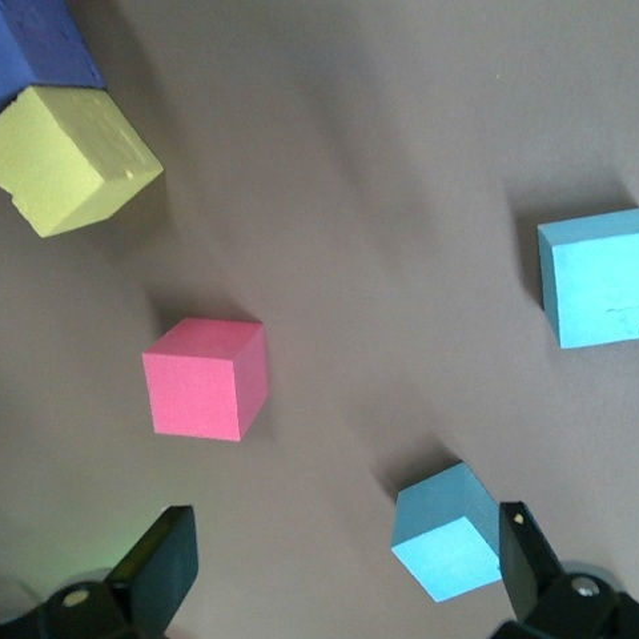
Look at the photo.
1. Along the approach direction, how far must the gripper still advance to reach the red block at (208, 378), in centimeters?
15.7 cm.
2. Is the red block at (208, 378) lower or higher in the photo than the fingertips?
Higher.
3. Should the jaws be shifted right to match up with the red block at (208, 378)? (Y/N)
N.
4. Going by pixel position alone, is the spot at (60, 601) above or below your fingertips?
Below.
